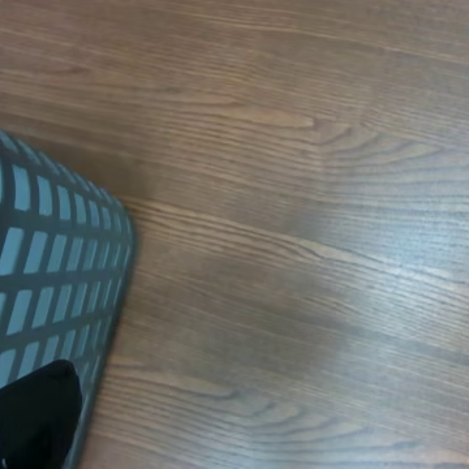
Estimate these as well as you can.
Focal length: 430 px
Query: Going 7 cm along the direction the fingers point: short of the grey basket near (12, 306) still? Return a boolean.
Result: true
Query: Would you say the grey basket is left or right of the gripper?
Result: I'd say left.
